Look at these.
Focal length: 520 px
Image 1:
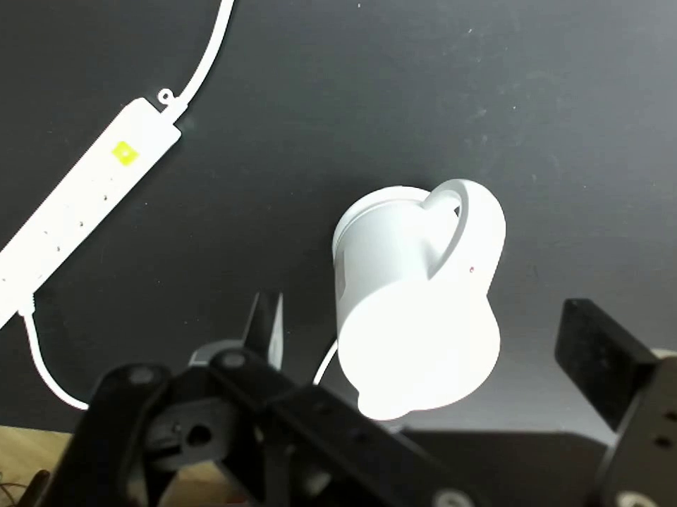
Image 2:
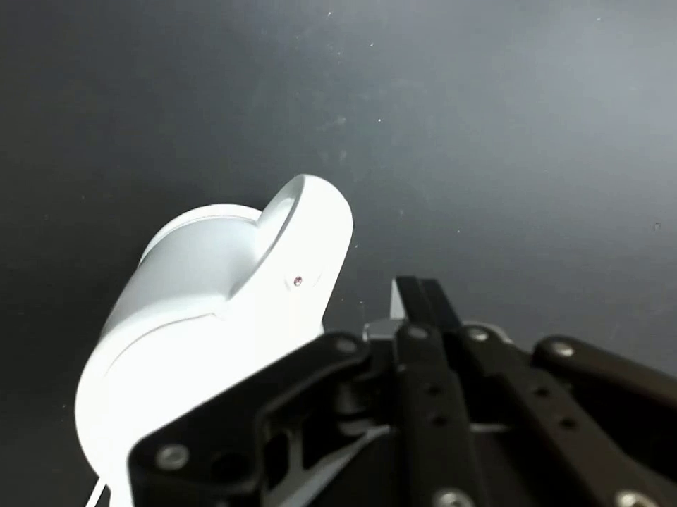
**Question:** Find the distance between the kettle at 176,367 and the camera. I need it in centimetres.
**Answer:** 22.9

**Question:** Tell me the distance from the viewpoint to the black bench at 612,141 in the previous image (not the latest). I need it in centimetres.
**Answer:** 50.0

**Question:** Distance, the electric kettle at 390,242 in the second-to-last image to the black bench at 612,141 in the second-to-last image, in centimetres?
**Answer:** 25.0

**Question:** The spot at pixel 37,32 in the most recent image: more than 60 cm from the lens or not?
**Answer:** no

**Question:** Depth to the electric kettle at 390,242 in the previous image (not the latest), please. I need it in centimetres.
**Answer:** 42.7

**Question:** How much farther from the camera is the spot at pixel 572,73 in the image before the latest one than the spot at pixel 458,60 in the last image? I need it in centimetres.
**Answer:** 8.1

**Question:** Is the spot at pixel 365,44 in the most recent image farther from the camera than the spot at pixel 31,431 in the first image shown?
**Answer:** no

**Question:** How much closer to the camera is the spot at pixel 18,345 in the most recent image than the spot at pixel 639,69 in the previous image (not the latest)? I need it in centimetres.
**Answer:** 7.2

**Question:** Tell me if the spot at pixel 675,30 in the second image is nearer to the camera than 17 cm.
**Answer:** no

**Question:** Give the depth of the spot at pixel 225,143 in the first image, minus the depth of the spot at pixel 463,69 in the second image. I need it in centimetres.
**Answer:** 11.0

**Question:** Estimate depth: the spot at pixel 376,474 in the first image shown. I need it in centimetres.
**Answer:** 7.4

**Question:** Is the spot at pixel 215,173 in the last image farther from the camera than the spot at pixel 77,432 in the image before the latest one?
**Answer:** yes

